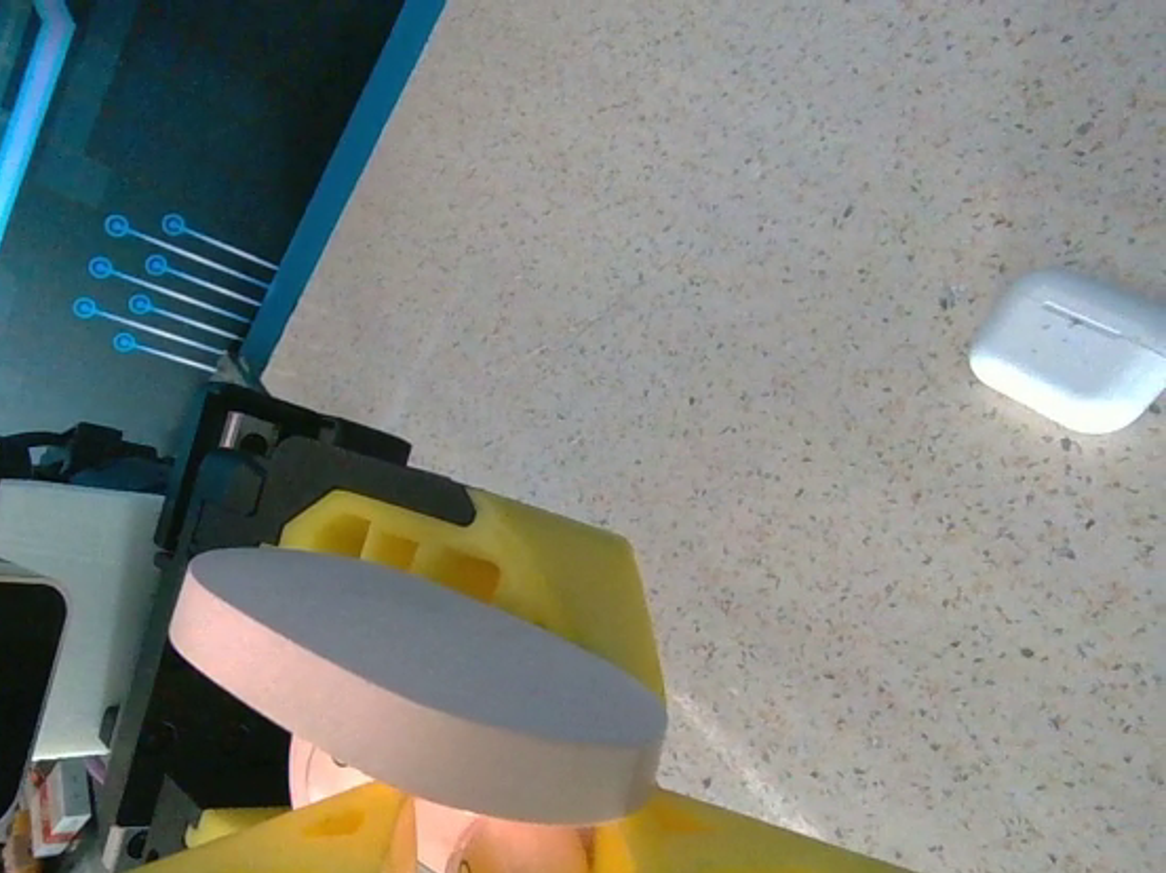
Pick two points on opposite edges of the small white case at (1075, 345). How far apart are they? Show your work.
Physical size: about 4.7 cm
Opposite edges: (1047, 418), (1101, 283)
Size in the image = sqrt((1101 - 1047)^2 + (418 - 283)^2) = 145 px
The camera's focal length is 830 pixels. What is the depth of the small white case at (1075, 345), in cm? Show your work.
Depth = focal length * physical size / size in the image = 830 * 4.7 / 145 = 26.9 cm
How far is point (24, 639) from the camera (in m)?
0.129
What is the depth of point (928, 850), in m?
0.295
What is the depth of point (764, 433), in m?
0.369
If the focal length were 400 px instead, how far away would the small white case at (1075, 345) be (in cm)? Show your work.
Depth = focal length * physical size / size in the image = 400 * 4.7 / 145 = 13.0 cm
